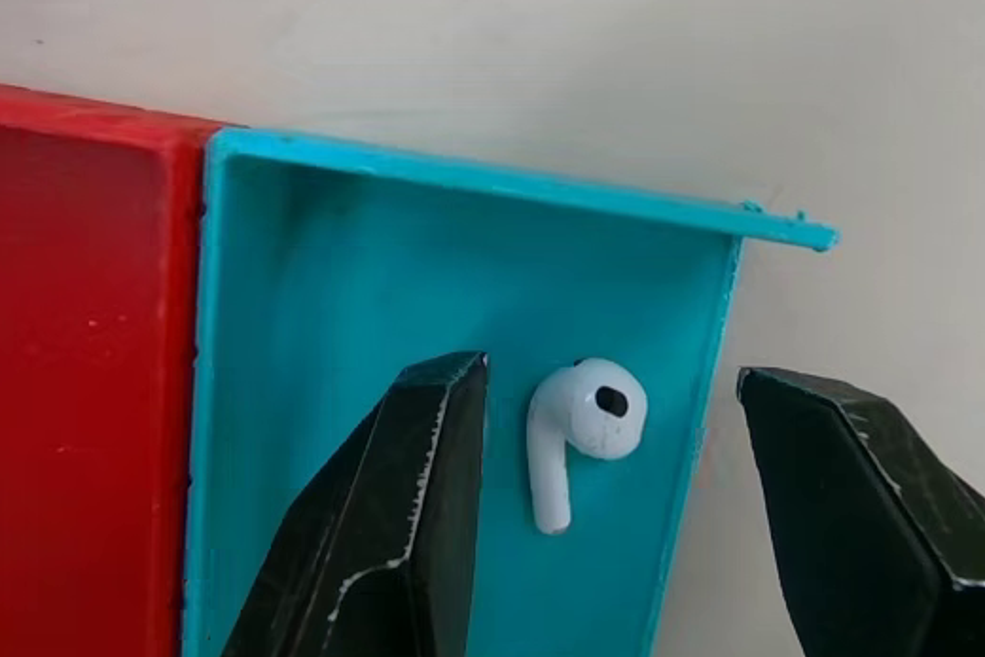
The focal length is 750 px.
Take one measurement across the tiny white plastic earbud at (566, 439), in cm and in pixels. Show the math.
Real size ≈ 2.4 cm
Opposite edges: (529, 483), (626, 372)
Apparent size = √((626 − 529)² + (483 − 372)²) = 147 px
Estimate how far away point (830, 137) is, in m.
0.117
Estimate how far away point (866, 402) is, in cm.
7.8
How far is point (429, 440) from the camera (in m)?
0.072
